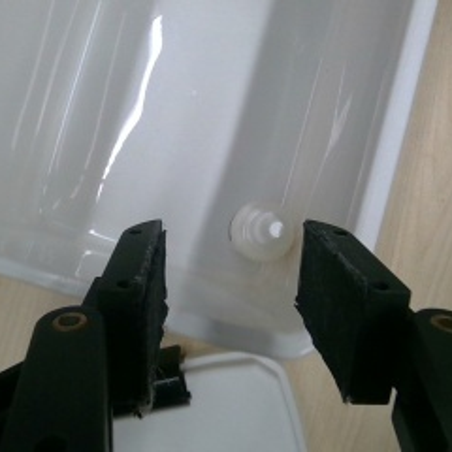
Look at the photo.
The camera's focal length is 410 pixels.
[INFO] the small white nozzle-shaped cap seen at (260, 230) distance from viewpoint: 23.7 cm.
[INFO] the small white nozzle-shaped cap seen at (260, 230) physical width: 3.8 cm.
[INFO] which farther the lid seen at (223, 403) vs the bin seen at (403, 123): The lid.
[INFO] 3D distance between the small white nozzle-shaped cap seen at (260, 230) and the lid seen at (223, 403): 9.8 cm.
